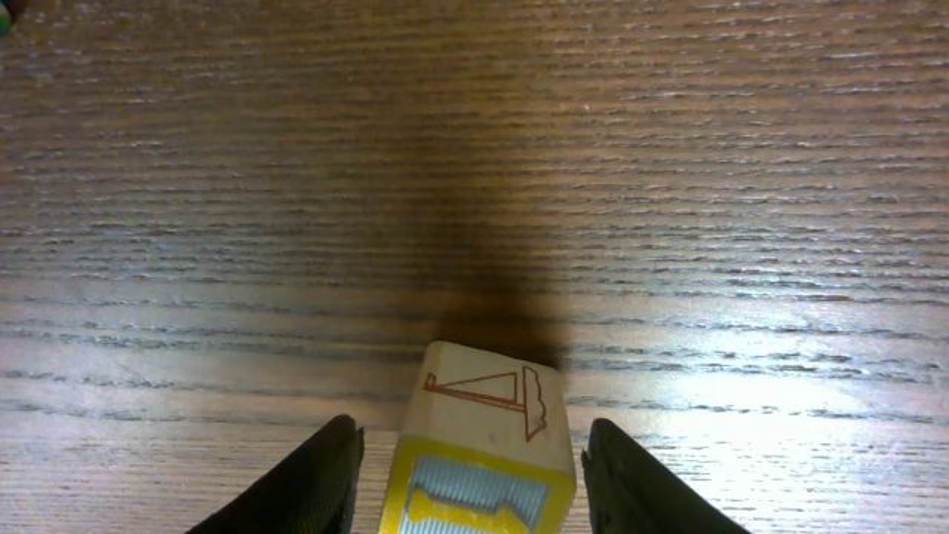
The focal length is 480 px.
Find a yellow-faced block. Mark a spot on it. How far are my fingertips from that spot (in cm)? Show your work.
Where the fingertips would meet: at (469, 442), depth ≈ 9.5 cm
Yellow-faced block: at (482, 476), depth ≈ 7.9 cm
Forward = object depth − fingertip depth = 7.9 − 9.5 = -1.6 cm
Right of the fingertips ≈ 0.2 cm
Down from the fingertips ≈ 0.0 cm
Distance = √(forward² + right² + down²) = √((-1.6)² + 0.2² + 0.0²) = 1.6 cm
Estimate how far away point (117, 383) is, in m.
0.115
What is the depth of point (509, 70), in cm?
8.5
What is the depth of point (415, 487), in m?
0.080
